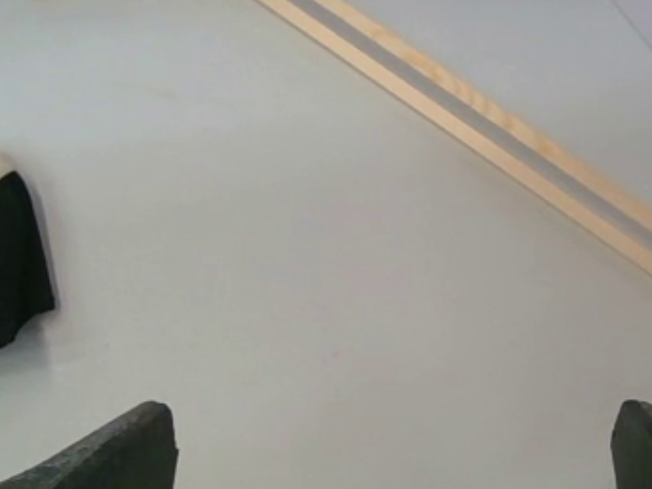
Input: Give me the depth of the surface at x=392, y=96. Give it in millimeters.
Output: 643 mm
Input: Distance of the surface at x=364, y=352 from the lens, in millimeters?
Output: 486 mm
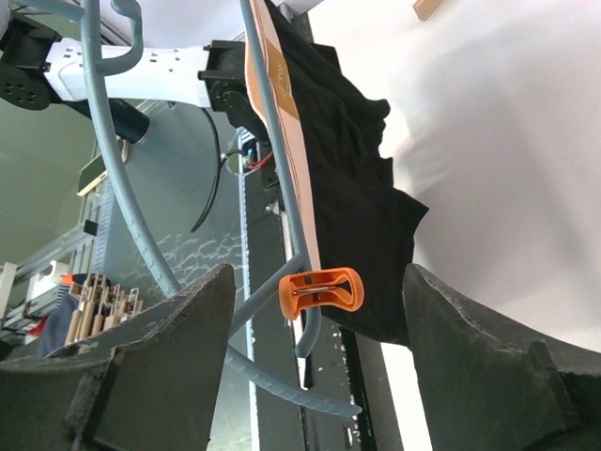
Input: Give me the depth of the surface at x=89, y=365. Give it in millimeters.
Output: 63 mm
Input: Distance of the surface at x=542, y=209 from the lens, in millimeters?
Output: 357 mm
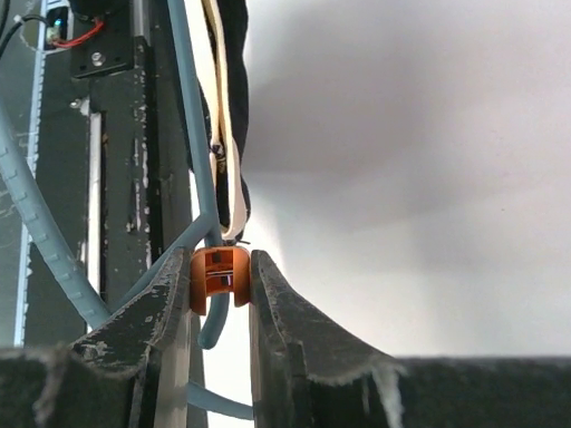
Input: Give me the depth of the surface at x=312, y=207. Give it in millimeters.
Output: 407 mm
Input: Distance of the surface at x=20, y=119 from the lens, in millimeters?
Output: 477 mm
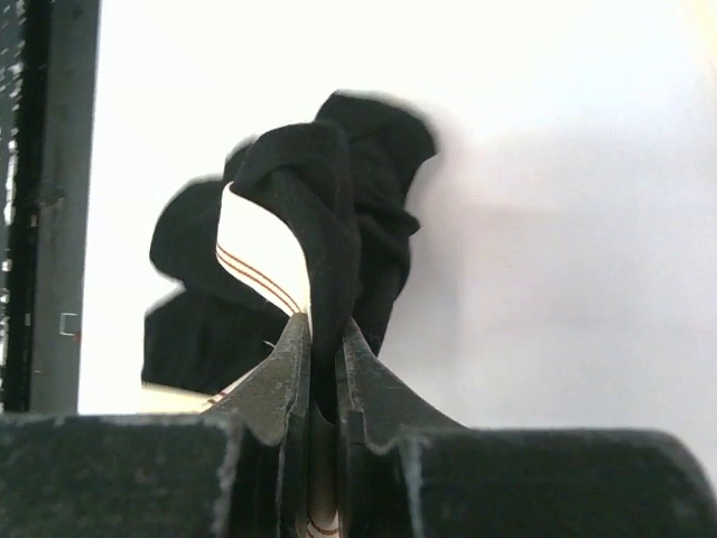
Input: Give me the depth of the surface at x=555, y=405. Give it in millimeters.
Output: 313 mm
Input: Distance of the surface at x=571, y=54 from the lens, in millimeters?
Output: 315 mm
